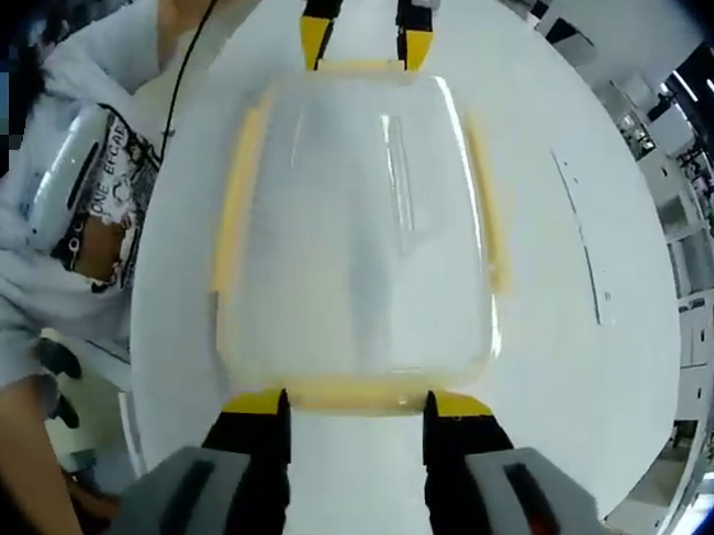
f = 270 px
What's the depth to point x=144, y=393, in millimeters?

170 millimeters.

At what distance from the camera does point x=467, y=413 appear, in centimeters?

8 centimeters.

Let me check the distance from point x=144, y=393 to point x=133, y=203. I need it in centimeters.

23 centimeters.

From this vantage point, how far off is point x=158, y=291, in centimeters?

20 centimeters.

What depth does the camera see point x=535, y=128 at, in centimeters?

35 centimeters.

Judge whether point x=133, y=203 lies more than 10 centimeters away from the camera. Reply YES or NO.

YES.

